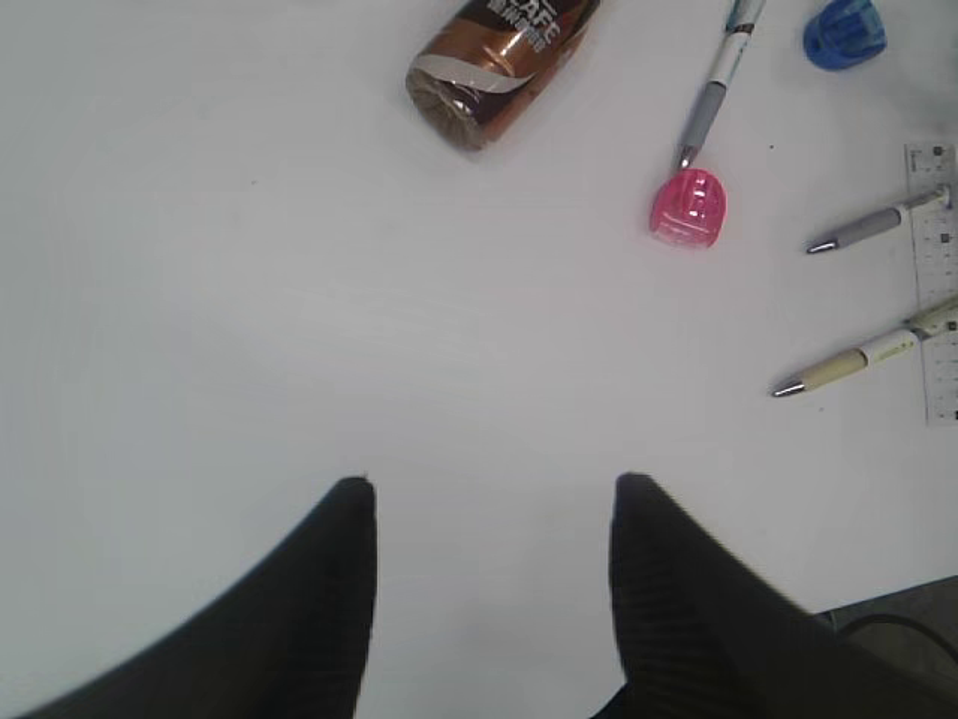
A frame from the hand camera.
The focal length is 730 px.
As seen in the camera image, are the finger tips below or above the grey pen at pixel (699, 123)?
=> below
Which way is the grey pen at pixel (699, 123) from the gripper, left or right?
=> right
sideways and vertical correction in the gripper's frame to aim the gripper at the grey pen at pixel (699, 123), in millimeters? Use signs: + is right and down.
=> 119, -35
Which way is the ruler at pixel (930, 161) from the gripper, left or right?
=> right
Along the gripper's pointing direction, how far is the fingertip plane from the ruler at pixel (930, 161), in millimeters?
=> 339
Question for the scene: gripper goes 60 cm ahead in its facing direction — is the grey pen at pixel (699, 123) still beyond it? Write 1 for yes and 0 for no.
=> 0
